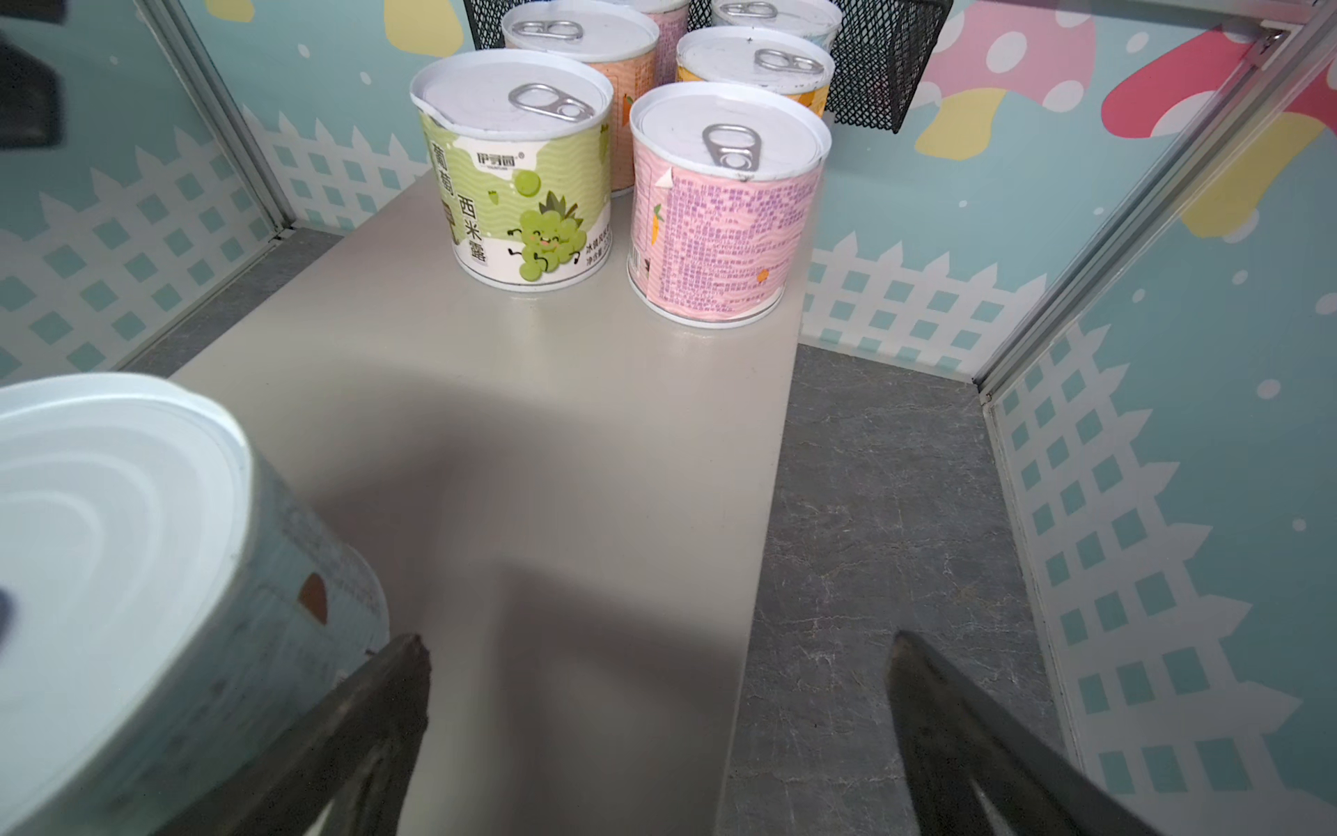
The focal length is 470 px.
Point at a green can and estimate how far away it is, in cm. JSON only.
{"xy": [517, 166], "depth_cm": 16.6}
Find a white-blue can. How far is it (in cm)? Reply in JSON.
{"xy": [145, 565], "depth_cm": 6.8}
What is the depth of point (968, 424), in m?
0.64
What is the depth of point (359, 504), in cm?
14.1
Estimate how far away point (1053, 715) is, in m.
0.44
